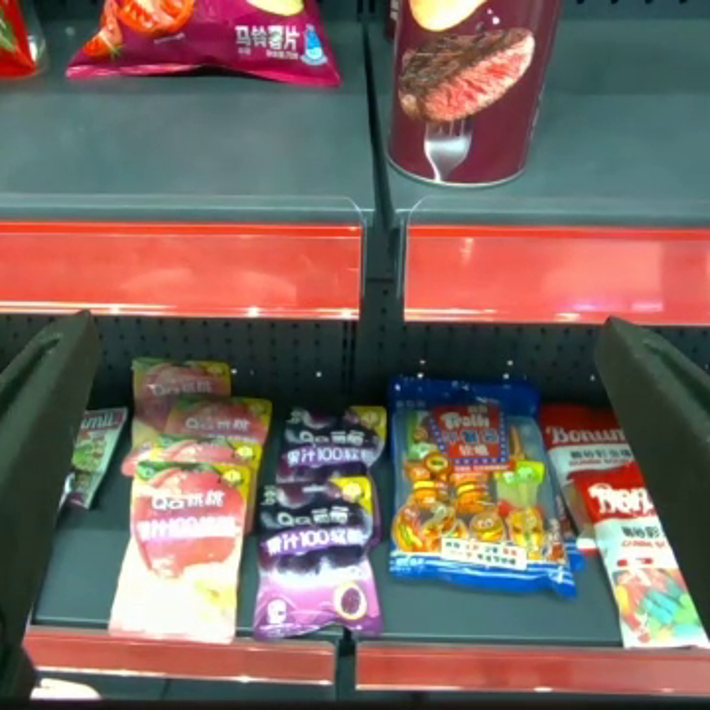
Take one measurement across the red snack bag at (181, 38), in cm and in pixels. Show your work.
True span ≈ 14.0 cm
Edges: (94, 36), (325, 43)
Span in the image = sqrt((325 - 94)^2 + (43 - 36)^2) = 231 px
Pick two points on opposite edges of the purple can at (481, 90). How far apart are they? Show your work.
True span ≈ 6.0 cm
Edges: (392, 85), (538, 94)
Span in the image = sqrt((538 - 392)^2 + (94 - 85)^2) = 146 px
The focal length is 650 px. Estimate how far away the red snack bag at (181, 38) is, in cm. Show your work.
Distance = focal length * true span / span in the image = 650 * 14.0 / 231 = 39.4 cm
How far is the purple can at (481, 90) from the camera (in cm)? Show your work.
Distance = focal length * true span / span in the image = 650 * 6.0 / 146 = 26.7 cm
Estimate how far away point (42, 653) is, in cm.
56.5
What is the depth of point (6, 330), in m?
0.70
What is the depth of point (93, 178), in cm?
29.4
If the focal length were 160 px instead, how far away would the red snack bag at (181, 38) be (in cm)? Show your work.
Distance = focal length * true span / span in the image = 160 * 14.0 / 231 = 9.7 cm
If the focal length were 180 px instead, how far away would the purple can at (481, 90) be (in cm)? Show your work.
Distance = focal length * true span / span in the image = 180 * 6.0 / 146 = 7.4 cm
